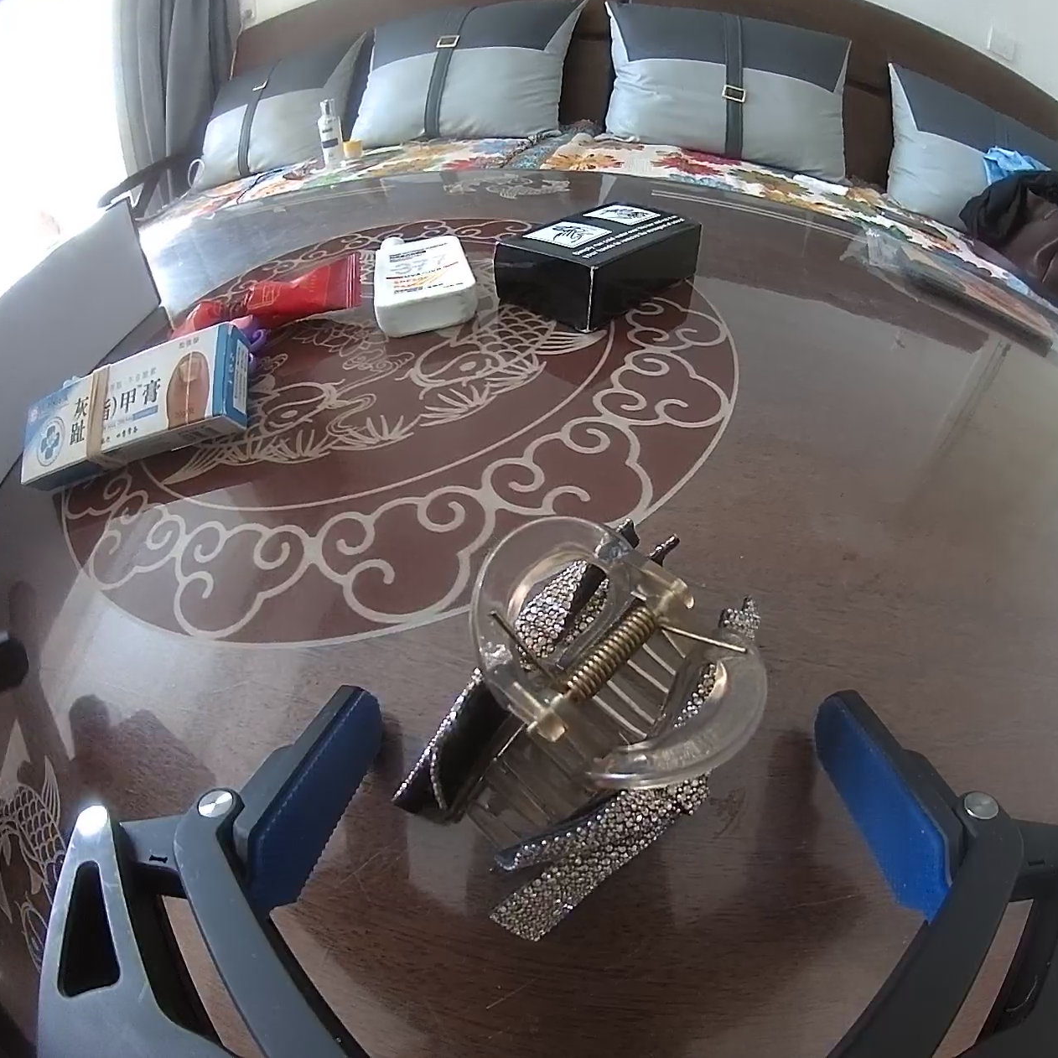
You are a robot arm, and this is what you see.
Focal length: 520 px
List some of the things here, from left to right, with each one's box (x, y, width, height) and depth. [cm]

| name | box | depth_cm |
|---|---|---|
| red tube | [174, 252, 187, 83] | 21.2 |
| white plastic bottle | [374, 236, 104, 101] | 21.2 |
| rhinestone hair claw clip | [396, 516, 370, 424] | 8.0 |
| black box | [494, 203, 207, 127] | 19.3 |

